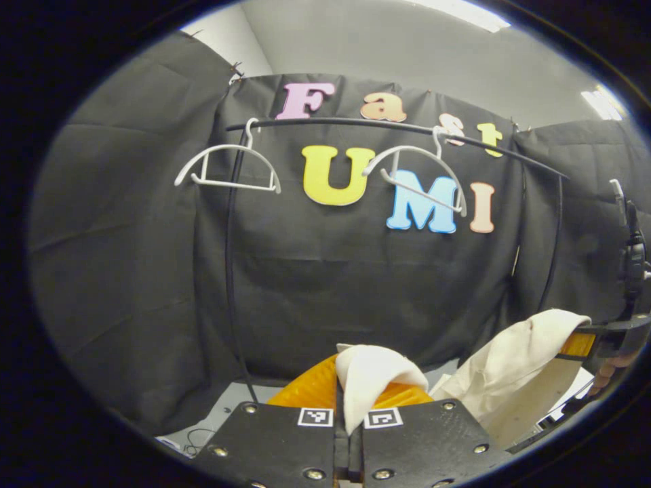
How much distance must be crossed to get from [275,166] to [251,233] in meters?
0.38

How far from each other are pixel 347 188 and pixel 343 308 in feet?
2.11

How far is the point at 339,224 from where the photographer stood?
97.4cm

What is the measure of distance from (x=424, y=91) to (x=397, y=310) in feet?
4.88

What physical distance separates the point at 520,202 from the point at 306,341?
1.61 m

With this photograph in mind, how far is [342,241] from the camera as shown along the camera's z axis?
98.0 cm

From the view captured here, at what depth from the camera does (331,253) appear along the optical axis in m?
0.98

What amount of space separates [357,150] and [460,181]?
0.59 meters

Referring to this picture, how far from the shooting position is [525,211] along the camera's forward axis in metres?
0.91

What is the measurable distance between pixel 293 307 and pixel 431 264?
72.8 centimetres

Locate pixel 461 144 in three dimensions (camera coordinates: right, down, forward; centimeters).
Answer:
(75.9, -66.2, 94.2)

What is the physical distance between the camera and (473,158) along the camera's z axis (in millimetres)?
948

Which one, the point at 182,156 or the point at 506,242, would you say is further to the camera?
the point at 506,242

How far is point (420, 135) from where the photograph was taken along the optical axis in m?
0.96

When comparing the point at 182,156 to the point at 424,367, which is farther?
the point at 424,367

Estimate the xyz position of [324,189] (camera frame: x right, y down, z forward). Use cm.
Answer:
(-0.8, -28.6, 97.4)

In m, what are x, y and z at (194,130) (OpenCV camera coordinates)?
(-0.693, -0.661, 0.821)

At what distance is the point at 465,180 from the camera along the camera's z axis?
3.158 feet

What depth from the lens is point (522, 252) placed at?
2.925 feet

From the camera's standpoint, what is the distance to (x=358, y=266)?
988 millimetres
